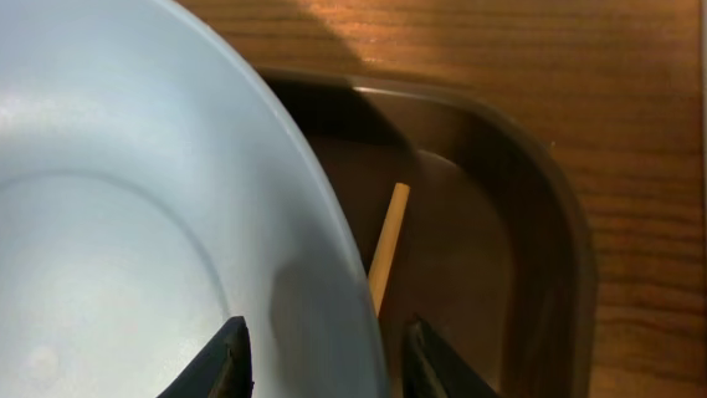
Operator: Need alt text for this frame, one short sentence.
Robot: Wrist-camera view of a pale round dish overlapping a brown tray with a thin stick in it, on a wood-grain surface.
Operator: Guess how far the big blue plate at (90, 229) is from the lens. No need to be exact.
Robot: roughly 12 centimeters
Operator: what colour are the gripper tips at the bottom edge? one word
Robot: Black
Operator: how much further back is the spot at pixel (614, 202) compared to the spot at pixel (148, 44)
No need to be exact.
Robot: roughly 3 centimeters
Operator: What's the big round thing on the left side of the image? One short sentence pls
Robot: It looks like a pale plate or shallow dish.
